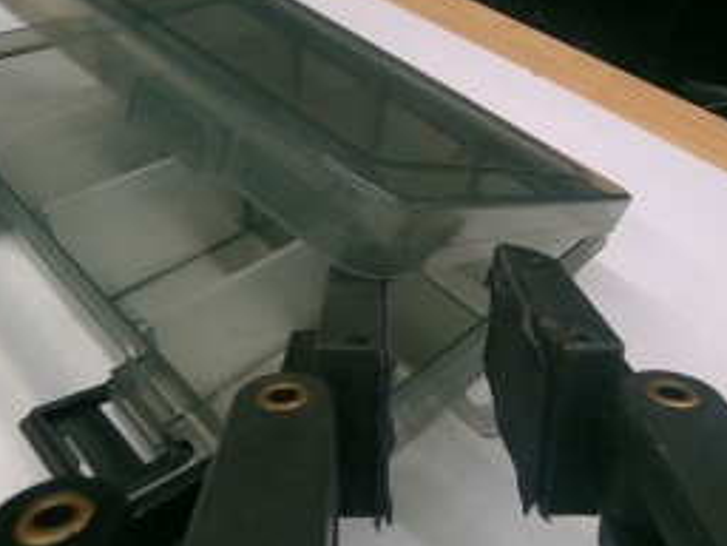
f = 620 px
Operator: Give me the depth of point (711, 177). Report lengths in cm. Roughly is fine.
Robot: around 29 centimetres
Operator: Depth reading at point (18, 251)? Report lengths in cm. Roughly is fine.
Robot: around 20 centimetres
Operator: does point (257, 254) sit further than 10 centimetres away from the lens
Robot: yes
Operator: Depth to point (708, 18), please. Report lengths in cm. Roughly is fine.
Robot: around 150 centimetres
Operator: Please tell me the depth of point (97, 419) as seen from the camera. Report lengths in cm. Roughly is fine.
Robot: around 12 centimetres
